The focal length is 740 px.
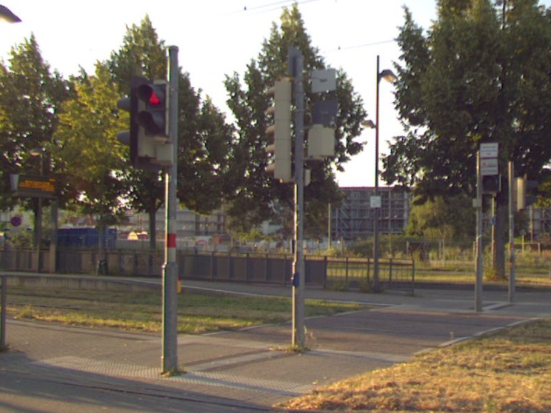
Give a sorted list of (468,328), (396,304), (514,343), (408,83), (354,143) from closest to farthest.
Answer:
(514,343)
(468,328)
(396,304)
(408,83)
(354,143)

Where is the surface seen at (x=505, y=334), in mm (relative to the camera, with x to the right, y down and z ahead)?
(3607, 1941, 11279)

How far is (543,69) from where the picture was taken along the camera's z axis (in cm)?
2911

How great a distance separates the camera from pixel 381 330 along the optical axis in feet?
40.1

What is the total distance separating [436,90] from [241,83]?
11.0 meters

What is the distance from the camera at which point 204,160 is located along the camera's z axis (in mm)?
40657

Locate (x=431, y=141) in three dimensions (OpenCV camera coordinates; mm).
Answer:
(6461, -2603, 30109)

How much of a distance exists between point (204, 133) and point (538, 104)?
61.9ft

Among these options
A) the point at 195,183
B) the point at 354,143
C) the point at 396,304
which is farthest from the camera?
the point at 195,183

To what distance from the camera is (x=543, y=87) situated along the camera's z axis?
95.1ft

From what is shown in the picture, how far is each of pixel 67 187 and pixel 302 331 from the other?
31.0 meters

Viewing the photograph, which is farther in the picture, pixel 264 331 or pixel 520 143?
pixel 520 143

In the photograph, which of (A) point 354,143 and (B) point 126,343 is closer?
(B) point 126,343

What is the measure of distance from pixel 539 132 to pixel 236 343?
21.2m

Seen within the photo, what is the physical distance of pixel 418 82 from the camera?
26912 millimetres

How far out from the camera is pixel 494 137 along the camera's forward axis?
28.0m

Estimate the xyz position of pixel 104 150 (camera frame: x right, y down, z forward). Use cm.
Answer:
(-567, -182, 2539)

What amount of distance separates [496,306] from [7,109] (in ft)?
117

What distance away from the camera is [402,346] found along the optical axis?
10.2 m

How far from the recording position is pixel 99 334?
1187 centimetres

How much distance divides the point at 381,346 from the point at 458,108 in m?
20.1

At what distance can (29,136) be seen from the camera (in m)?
44.4

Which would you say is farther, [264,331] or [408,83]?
[408,83]
